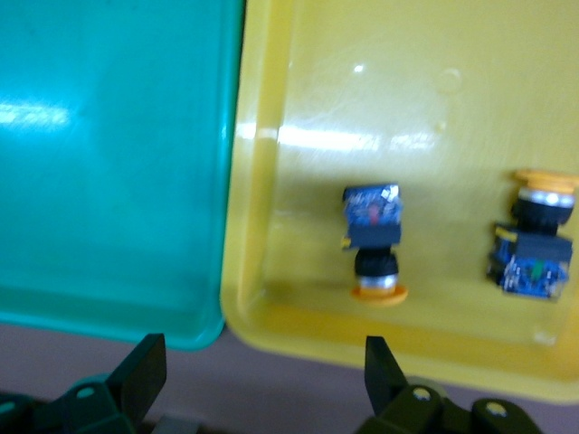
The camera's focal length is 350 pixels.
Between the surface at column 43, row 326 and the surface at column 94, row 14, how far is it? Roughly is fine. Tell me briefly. My estimate is 24 cm.
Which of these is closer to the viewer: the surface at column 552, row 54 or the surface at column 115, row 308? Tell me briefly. The surface at column 552, row 54 is the nearer one.
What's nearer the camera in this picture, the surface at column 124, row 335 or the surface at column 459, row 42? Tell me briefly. The surface at column 459, row 42 is nearer.
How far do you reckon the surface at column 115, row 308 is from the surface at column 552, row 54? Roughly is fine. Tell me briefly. Around 36 cm, point to point.
